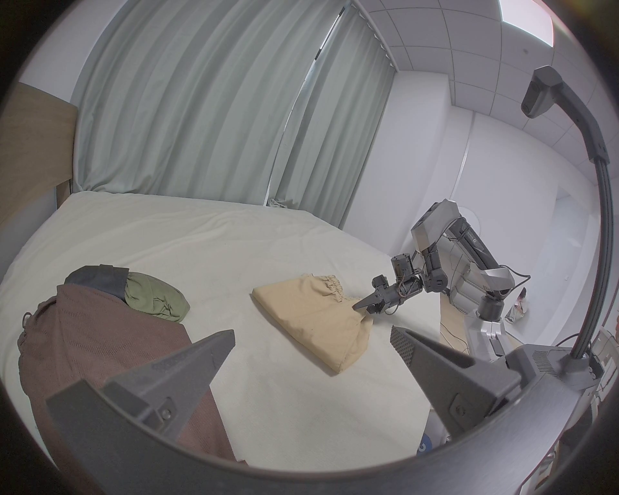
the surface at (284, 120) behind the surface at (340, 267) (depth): 0.42 meters.
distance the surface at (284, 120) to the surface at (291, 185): 0.59 meters.
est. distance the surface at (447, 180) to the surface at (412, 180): 0.83 meters.
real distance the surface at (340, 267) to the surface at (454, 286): 2.49 meters.
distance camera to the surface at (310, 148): 1.44 meters.
